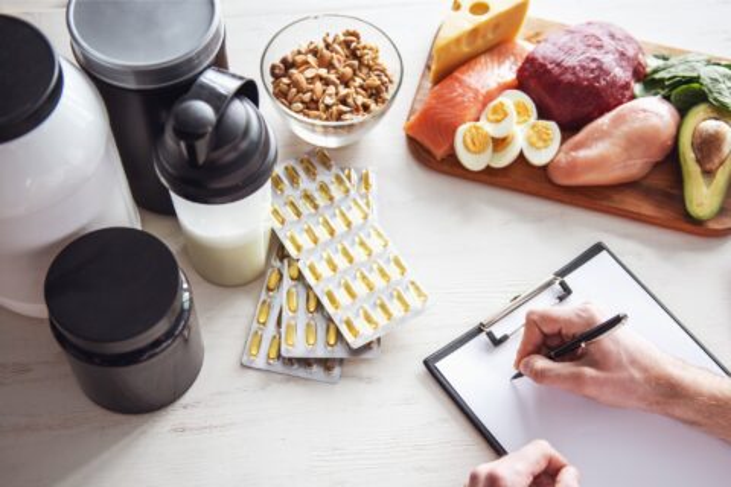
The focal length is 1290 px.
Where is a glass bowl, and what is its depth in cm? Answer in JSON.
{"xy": [316, 34], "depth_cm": 124.3}
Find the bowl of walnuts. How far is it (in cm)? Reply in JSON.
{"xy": [331, 78], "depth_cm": 118.5}
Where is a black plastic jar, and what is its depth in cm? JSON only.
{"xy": [125, 320], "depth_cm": 96.8}
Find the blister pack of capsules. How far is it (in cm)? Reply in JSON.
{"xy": [341, 248], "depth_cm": 114.9}
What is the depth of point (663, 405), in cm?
108.6
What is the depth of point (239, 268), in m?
1.127
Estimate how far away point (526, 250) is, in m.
1.189
